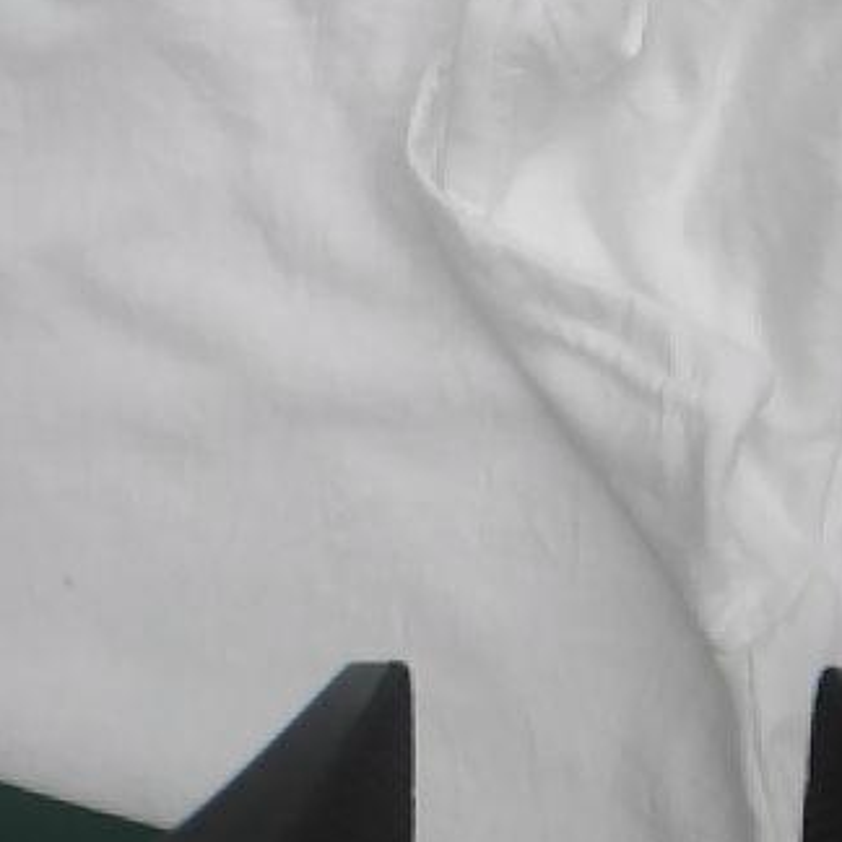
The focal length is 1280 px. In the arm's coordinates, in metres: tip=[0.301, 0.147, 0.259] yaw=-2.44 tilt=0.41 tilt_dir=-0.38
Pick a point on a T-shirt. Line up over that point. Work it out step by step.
T-shirt: at (458, 266)
Where the gripper would land: (750, 567)
Gap right in the image ≈ -0.069 m
Gap up in the image ≈ 0.067 m
Image right, in the arm's axes = (cos(yaw), sin(yaw)) = (cos(-2.44), sin(-2.44)) = (-0.764, -0.645)
Image up, in the arm's axes = (-sin(yaw), cos(yaw)) = (0.645, -0.764)
Move = gap right × image right + gap up × image up = -0.069 × (-0.764, -0.645) + 0.067 × (0.645, -0.764) = (0.096, -0.007) m
Target = tip + move = (0.301, 0.147) + (0.096, -0.007) = (0.397, 0.140) m
Length of the move = √(0.096² + (-0.007)²) = 0.096 m
Already lined up (within 0.02 m)? 0.096 ≥ 0.02, so no
